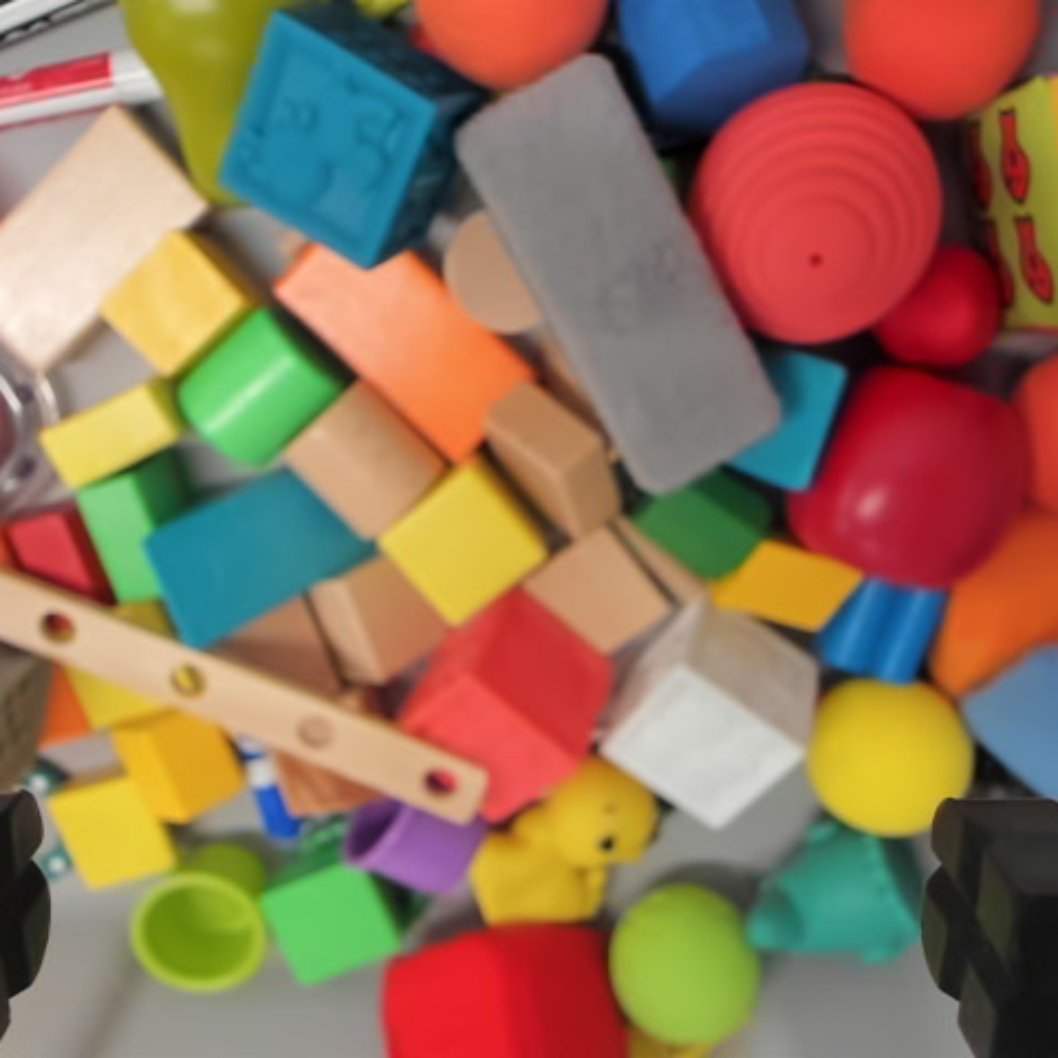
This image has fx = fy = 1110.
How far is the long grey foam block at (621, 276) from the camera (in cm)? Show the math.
Physical span ≈ 13.0 cm
Edges: (522, 88), (720, 462)
Apparent span = √((720 - 522)² + (462 - 88)²) = 423 px
Distance = focal length · physical span / apparent span = 1110 · 13.0 / 423 = 34.1 cm
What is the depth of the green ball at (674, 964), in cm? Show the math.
Physical span ≈ 6.0 cm
Edges: (611, 964), (759, 964)
Apparent span = 759 - 611 = 148 px
Distance = focal length · physical span / apparent span = 1110 · 6.0 / 148 = 45.0 cm
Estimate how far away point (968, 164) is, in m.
0.392
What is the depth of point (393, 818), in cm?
46.1
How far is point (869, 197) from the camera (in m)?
0.339
